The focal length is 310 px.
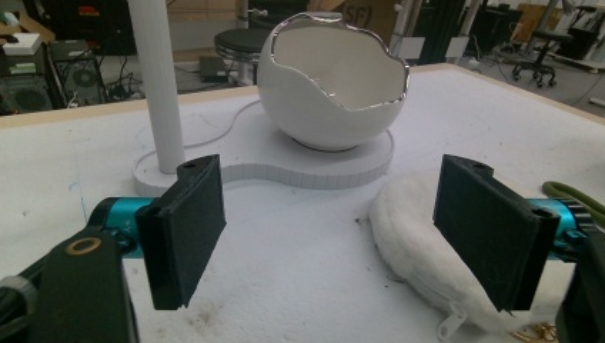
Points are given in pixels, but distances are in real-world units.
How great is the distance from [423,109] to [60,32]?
2617mm

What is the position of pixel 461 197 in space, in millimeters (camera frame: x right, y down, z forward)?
(47, 8, 91)

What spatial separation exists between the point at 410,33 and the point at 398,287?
229.6 cm

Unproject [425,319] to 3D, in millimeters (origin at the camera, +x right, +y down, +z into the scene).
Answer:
(72, 86, 179)

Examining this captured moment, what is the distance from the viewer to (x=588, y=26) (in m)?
3.578

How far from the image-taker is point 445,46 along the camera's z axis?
1.363m

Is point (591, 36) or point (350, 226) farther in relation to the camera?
point (591, 36)

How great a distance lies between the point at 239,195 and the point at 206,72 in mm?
2074

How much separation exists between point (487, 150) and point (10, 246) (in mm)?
433

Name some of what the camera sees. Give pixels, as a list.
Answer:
- eggshell bowl [333,86]

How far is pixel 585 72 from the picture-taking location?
345.2 centimetres

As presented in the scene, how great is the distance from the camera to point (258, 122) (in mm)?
327

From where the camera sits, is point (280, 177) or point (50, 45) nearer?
point (280, 177)

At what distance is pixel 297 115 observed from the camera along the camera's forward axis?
247mm

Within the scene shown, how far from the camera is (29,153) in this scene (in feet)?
0.855

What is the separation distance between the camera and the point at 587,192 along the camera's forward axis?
30.8 cm

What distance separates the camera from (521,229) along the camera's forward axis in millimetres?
69

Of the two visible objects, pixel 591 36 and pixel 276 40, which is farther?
pixel 591 36
